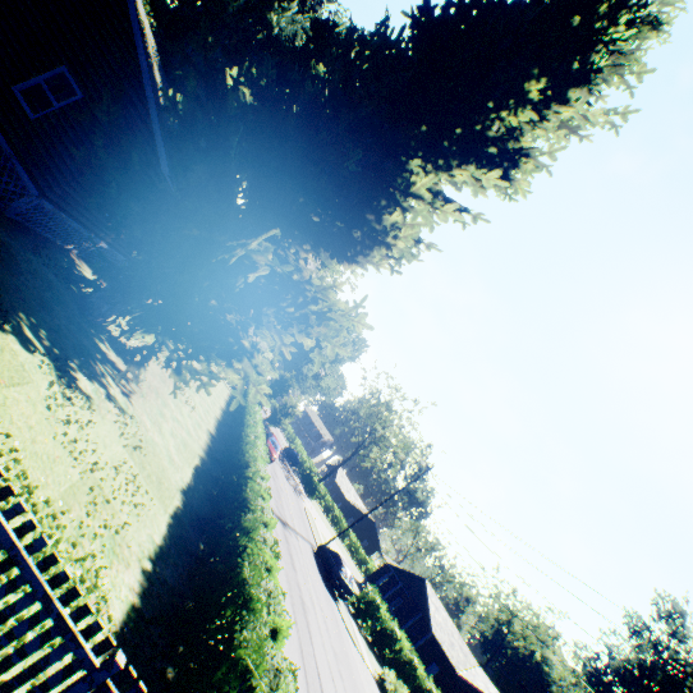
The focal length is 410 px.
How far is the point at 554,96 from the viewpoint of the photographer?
49.8ft

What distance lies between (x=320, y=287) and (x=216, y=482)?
840 centimetres

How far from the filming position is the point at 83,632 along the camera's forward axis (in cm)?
392

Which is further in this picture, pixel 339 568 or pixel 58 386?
pixel 339 568

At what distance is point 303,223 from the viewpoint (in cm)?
1340

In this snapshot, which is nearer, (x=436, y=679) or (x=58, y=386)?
(x=58, y=386)

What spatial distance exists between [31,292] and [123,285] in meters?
2.86

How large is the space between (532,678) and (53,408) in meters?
79.4

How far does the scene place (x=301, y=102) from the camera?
11.5 meters

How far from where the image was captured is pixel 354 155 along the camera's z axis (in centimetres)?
1118

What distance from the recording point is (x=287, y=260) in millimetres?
15480

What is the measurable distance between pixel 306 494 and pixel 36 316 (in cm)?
5113

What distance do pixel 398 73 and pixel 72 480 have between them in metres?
14.9

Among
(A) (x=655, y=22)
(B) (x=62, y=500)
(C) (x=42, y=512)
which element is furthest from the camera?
(A) (x=655, y=22)

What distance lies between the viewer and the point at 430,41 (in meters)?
12.4

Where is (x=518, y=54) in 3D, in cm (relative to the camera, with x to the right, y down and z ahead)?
(576, -990, 1366)

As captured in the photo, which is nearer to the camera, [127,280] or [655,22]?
[127,280]

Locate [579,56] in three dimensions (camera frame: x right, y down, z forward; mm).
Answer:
(8331, -10440, 14661)

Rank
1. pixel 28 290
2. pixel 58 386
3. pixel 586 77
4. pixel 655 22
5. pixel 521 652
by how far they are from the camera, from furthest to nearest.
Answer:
pixel 521 652
pixel 655 22
pixel 586 77
pixel 28 290
pixel 58 386

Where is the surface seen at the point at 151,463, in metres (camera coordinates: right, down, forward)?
(-5.32, 3.15, 10.99)

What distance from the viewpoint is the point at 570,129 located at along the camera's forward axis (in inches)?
702

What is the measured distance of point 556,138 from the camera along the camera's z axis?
16057 millimetres

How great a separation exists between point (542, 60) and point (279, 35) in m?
21.7
